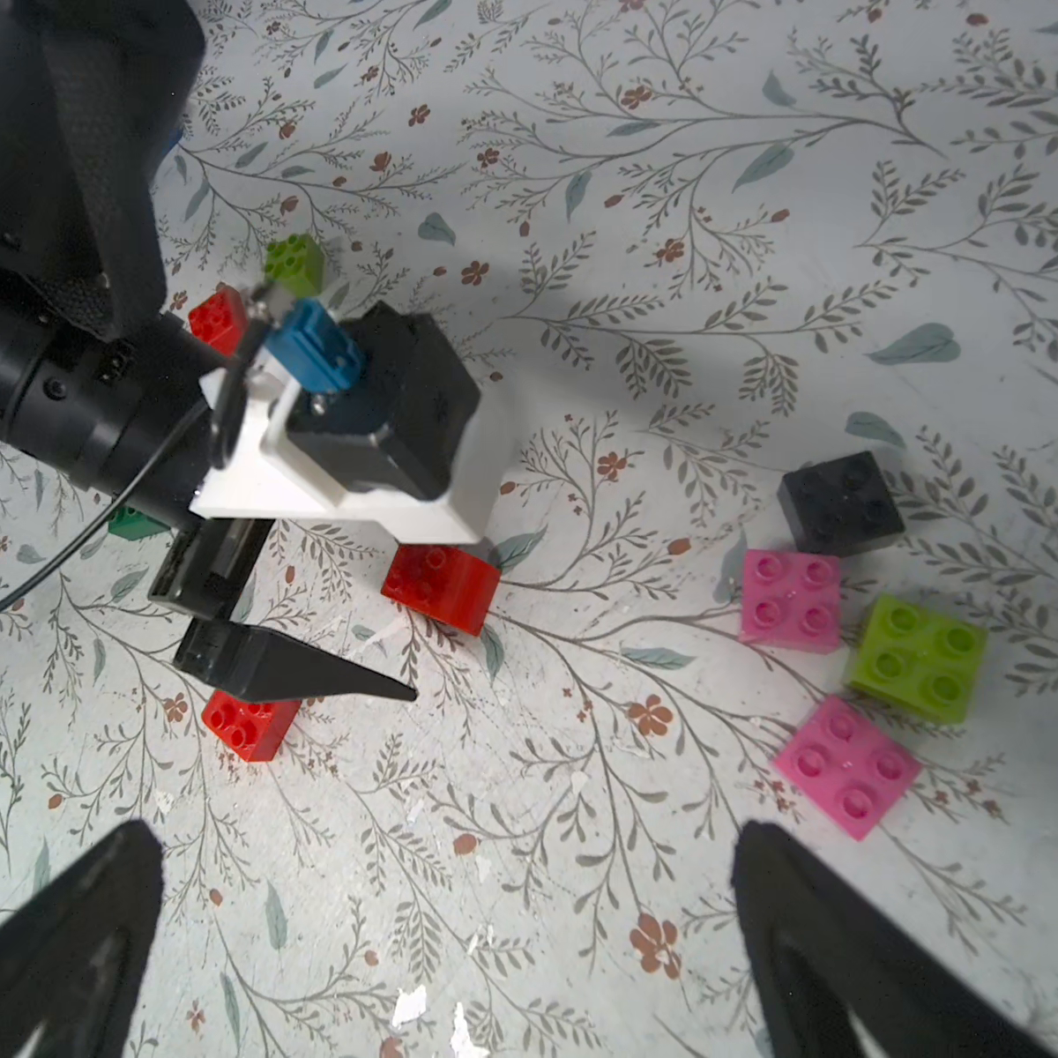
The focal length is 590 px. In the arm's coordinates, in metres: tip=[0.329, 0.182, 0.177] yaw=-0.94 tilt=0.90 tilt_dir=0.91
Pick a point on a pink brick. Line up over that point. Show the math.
Pink brick: pixel (846, 764)
Where the gripper would land: (592, 813)
Offset right in the image ≈ 0.088 m
Offset up in the image ≈ 0.016 m
Image right, in the arm's axes = (cos(yaw), sin(yaw)) = (cos(-0.94), sin(-0.94)) = (0.590, -0.808)
Image up, in the arm's axes = (-sin(yaw), cos(yaw)) = (0.808, 0.590)
Move = offset right * image right + offset up * image up = 0.088 * (0.590, -0.808) + 0.016 * (0.808, 0.590) = (0.065, -0.062) m
Goal = tip + move = (0.329, 0.182) + (0.065, -0.062) = (0.394, 0.120) m
Distance to move = sqrt(0.065^2 + (-0.062)^2) = 0.090 m
Lined up before moving (within 0.02 m)? 0.090 >= 0.02, so no
